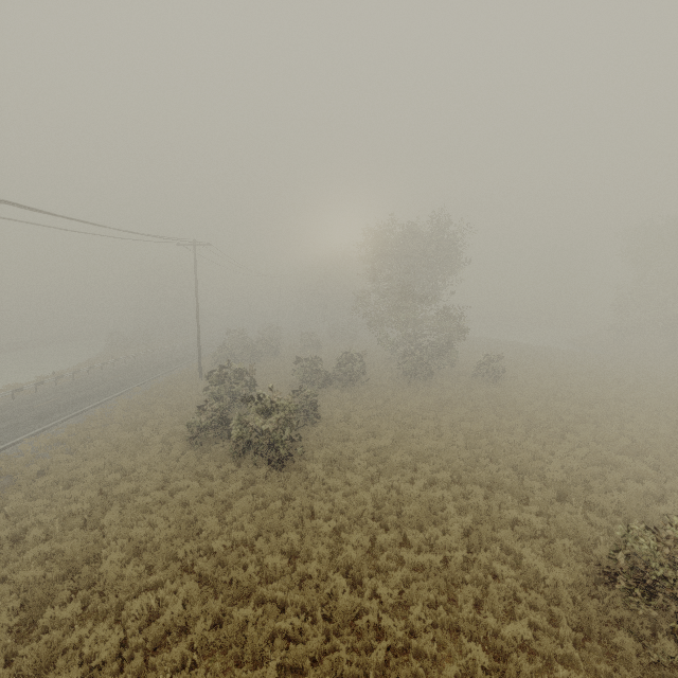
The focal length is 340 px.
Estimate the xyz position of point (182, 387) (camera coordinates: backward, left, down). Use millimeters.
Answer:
(-27203, 12539, 3868)

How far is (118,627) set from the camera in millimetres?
7449

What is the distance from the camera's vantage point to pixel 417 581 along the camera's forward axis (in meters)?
8.62

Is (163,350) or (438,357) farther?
(163,350)

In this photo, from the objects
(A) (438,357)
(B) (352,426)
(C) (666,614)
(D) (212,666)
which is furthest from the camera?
(A) (438,357)

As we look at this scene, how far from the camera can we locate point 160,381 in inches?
1204

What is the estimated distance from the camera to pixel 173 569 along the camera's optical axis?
9062 millimetres

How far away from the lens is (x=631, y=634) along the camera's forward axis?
22.8 ft

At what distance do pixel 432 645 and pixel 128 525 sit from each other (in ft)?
32.1

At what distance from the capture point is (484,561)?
904 cm

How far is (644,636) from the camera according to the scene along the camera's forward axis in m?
7.17

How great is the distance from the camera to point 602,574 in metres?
7.76

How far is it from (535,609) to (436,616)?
2392 mm

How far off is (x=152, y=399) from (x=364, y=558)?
20.3 m

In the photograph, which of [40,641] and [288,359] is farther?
[288,359]

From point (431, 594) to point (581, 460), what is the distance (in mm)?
9801

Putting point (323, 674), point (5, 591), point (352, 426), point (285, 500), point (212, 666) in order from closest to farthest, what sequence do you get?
point (323, 674) → point (212, 666) → point (5, 591) → point (285, 500) → point (352, 426)

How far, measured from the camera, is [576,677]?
20.2 ft

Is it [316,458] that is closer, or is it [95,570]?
[95,570]
